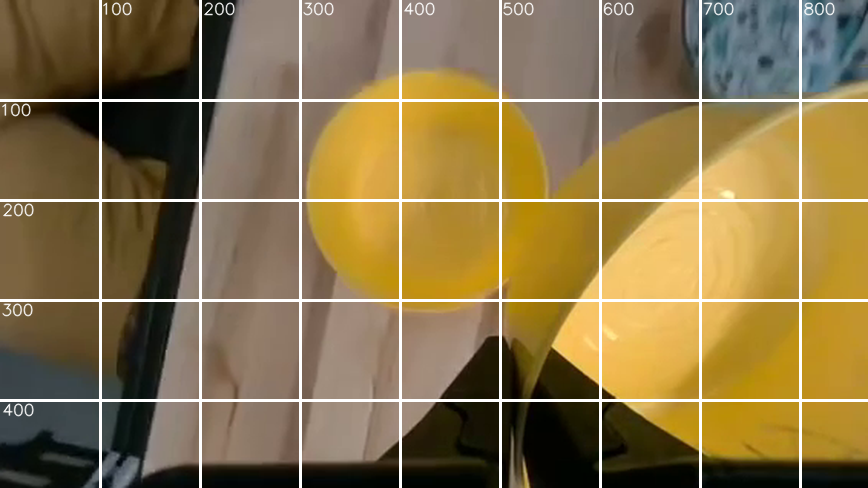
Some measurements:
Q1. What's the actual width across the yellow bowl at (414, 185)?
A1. About 11.9 cm.

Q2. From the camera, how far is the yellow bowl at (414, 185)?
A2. It's about 28.8 cm away.

